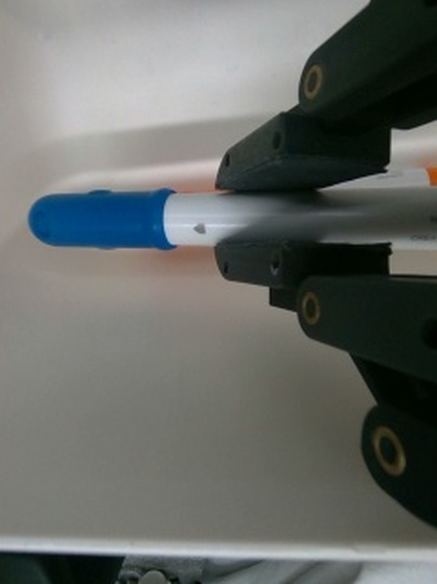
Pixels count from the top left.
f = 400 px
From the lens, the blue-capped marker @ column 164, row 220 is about 11 cm away.
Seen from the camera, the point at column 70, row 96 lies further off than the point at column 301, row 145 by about 10 cm.
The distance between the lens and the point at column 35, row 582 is 26 cm.
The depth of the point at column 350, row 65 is 6 cm.
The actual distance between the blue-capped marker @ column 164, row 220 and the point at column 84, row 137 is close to 9 cm.
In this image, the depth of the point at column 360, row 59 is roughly 5 cm.
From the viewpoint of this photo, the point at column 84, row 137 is 18 cm away.
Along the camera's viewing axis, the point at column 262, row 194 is 10 cm out.
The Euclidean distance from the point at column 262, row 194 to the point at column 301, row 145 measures 3 cm.
